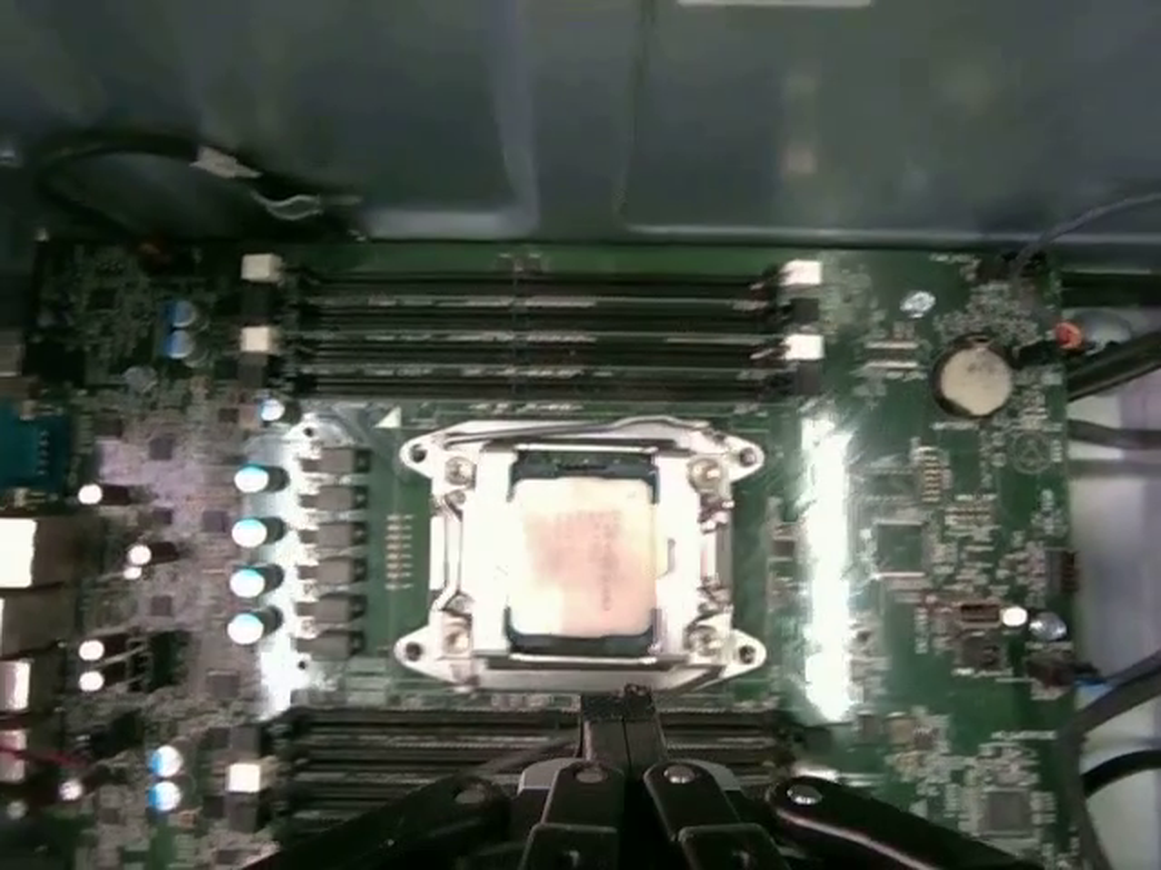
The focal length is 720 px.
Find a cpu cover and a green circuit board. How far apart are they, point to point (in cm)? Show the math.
Cpu cover: at (456, 546), depth: about 20.1 cm
Green circuit board: at (907, 546), depth: about 20.7 cm
Offset across the image: about 12.9 cm
Depth offset = 20.7 - 20.1 = 0.6 cm
Straight-line distance = sqrt(offset across the image^2 + depth offset^2) = sqrt(12.9^2 + 0.6^2) = 12.9 cm
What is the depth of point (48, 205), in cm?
17.0
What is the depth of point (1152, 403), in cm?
22.8
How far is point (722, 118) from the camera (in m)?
0.147
